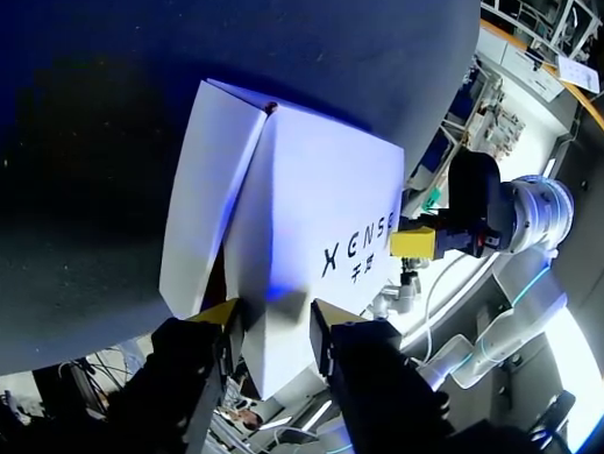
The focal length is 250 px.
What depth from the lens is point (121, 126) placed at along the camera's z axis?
0.067 m

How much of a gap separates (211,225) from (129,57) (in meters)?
0.073

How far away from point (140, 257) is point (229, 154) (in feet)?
0.289

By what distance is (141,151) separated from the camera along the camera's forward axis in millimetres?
82

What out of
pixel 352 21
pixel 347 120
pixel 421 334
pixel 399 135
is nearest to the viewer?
pixel 352 21

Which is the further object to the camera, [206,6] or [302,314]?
[302,314]

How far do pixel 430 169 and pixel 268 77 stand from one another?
174.82 inches

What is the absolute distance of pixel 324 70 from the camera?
0.127 m

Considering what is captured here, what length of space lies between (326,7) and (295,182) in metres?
0.100

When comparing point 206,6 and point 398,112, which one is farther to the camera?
point 398,112

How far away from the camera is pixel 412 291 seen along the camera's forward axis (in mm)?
1374

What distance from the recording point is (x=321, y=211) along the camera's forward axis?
115mm

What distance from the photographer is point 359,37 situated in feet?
0.412

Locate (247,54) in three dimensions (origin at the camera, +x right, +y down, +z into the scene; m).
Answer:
(-0.022, -0.075, 0.086)

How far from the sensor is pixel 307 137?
94 millimetres

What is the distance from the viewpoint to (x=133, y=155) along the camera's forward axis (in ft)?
0.261

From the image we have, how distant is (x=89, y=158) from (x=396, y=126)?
32.0 cm

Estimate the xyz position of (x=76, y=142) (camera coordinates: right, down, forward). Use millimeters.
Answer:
(-80, -29, 56)

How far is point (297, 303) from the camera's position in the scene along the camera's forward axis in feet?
0.383

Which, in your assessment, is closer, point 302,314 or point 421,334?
point 302,314

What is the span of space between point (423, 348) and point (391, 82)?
17.882 ft

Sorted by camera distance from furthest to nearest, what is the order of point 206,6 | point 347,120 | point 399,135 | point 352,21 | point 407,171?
point 407,171 > point 399,135 > point 347,120 > point 352,21 > point 206,6

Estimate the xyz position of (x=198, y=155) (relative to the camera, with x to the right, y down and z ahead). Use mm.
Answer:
(-42, -29, 90)
